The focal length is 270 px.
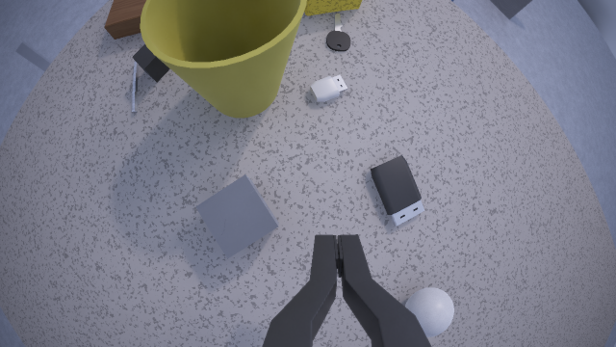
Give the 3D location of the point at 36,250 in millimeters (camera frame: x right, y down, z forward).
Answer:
(-290, 82, 169)

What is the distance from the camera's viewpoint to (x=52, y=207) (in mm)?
178

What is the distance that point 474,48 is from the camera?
24.8 cm

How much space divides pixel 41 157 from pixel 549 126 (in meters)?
0.613

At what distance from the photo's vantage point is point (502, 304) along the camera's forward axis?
0.698 feet

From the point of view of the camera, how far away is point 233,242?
159 mm

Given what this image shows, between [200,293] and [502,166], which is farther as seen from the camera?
[502,166]

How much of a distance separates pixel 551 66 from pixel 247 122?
2.416 meters

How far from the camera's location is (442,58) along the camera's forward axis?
0.785 ft

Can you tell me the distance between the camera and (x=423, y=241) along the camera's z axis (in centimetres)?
21.2

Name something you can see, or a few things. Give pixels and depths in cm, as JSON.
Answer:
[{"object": "key", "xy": [338, 37], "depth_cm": 22.5}, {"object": "ball", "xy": [431, 309], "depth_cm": 16.7}, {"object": "plug", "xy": [327, 88], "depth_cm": 21.0}, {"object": "block", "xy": [150, 64], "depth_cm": 18.1}, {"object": "cup", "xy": [225, 40], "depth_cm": 18.8}, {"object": "cube", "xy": [237, 216], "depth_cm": 16.2}]

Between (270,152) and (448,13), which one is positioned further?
(448,13)

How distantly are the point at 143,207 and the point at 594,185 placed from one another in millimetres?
2743

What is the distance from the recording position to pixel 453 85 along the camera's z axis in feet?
0.775

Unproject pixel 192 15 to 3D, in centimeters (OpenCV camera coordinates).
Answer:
(-7.7, -10.5, 14.5)

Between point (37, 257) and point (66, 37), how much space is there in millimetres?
1739

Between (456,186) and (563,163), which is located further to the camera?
(563,163)

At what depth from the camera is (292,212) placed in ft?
0.669
